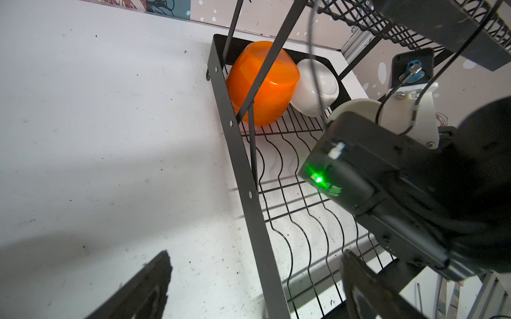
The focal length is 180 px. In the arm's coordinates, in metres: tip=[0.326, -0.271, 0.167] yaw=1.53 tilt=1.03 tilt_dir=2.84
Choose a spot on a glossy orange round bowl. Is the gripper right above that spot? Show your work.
Glossy orange round bowl: at (275, 92)
Spot straight below the gripper: (202, 262)
Gap right in the picture ≈ 0.060 m
Gap up in the picture ≈ 0.198 m
Picture right, in the arm's axes = (cos(yaw), sin(yaw)) = (cos(1.53), sin(1.53)) = (0.041, 0.999)
Picture up, in the arm's axes = (-sin(yaw), cos(yaw)) = (-0.999, 0.041)
Move = gap right · picture right + gap up · picture up = 0.060 · (0.041, 0.999) + 0.198 · (-0.999, 0.041) = (-0.195, 0.068) m
New position = tip + move = (0.326, -0.271) + (-0.195, 0.068) = (0.131, -0.203) m
Length of the move = √((-0.195)² + 0.068²) = 0.207 m
Lined up (within 0.02 m)? 0.207 ≥ 0.02, so no
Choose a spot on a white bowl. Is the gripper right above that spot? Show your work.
White bowl: at (304, 101)
Spot straight below the gripper: (202, 262)
Gap right in the picture ≈ 0.149 m
Gap up in the picture ≈ 0.252 m
Picture right, in the arm's axes = (cos(yaw), sin(yaw)) = (cos(1.53), sin(1.53)) = (0.041, 0.999)
Picture up, in the arm's axes = (-sin(yaw), cos(yaw)) = (-0.999, 0.041)
Move = gap right · picture right + gap up · picture up = 0.149 · (0.041, 0.999) + 0.252 · (-0.999, 0.041) = (-0.246, 0.159) m
New position = tip + move = (0.326, -0.271) + (-0.246, 0.159) = (0.080, -0.112) m
Length of the move = √((-0.246)² + 0.159²) = 0.293 m
Lined up (within 0.02 m)? 0.293 ≥ 0.02, so no
